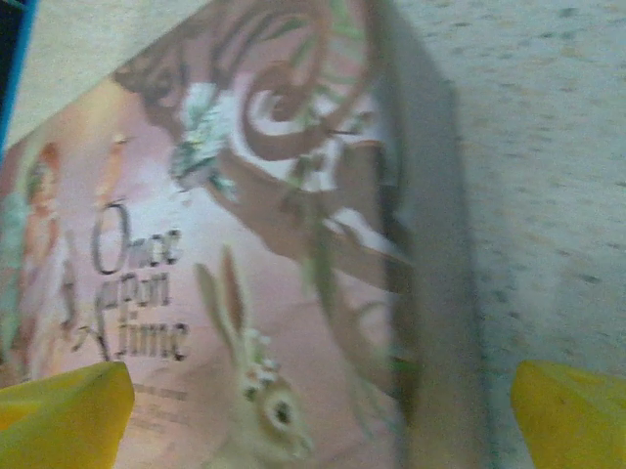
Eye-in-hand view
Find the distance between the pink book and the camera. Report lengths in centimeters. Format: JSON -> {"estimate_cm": 10.4}
